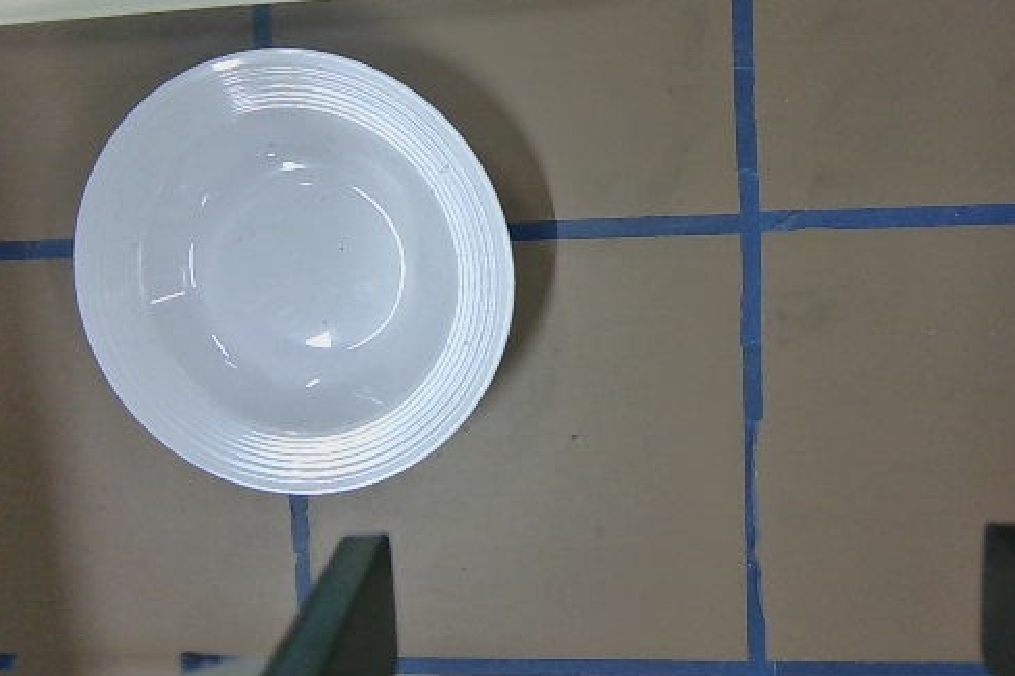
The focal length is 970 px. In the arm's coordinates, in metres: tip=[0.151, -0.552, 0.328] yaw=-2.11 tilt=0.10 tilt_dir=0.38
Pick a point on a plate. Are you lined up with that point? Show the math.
Plate: at (294, 258)
Going straight down, the gripper lands at: (686, 280)
Error right in the image ≈ -0.204 m
Error up in the image ≈ 0.014 m
Image right, in the arm's axes = (cos(yaw), sin(yaw)) = (cos(-2.11), sin(-2.11)) = (-0.513, -0.858)
Image up, in the arm's axes = (-sin(yaw), cos(yaw)) = (0.858, -0.513)
Move = error right · image right + error up · image up = -0.204 · (-0.513, -0.858) + 0.014 · (0.858, -0.513) = (0.117, 0.168) m
New position = tip + move = (0.151, -0.552) + (0.117, 0.168) = (0.268, -0.384) m
Length of the move = √(0.117² + 0.168²) = 0.205 m
Lined up (within 0.02 m)? 0.205 ≥ 0.02, so no
